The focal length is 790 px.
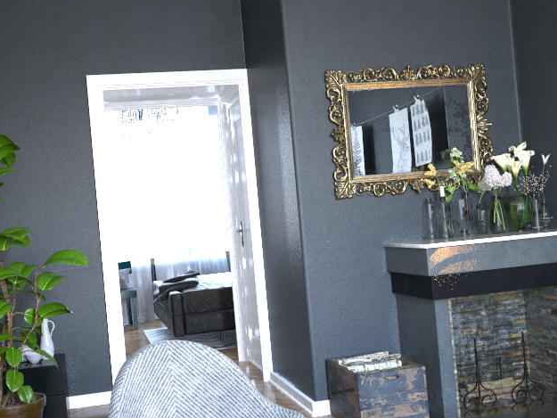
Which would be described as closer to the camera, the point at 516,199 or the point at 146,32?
the point at 516,199

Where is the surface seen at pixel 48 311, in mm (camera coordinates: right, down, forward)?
(-1253, 559, 4294)

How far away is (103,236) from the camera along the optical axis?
17.9 ft

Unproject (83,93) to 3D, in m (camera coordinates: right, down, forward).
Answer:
(-1.36, -0.81, 5.50)

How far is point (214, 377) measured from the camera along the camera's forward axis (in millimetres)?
2543

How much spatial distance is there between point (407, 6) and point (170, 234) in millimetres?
5890

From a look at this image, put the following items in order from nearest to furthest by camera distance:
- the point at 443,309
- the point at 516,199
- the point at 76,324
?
the point at 443,309
the point at 516,199
the point at 76,324

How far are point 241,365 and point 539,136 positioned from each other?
3023 millimetres

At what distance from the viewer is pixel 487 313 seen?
4884 millimetres

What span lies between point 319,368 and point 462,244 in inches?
44.9

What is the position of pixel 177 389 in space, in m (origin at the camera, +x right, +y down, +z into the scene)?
(-0.32, 0.57, 2.52)

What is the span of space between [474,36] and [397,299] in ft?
5.64

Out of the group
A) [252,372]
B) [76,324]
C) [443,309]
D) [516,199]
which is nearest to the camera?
[443,309]

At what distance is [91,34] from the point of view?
5.53 meters

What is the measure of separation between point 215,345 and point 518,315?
3470 millimetres

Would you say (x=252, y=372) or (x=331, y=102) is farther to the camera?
(x=252, y=372)

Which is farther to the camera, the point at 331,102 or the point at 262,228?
the point at 262,228

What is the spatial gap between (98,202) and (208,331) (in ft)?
7.69

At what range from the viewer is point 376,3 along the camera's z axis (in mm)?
4821

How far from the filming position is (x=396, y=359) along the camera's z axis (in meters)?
4.40

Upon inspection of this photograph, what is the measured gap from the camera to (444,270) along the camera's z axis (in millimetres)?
4220

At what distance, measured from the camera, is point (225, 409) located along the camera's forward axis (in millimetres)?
2531

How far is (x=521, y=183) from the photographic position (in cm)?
502
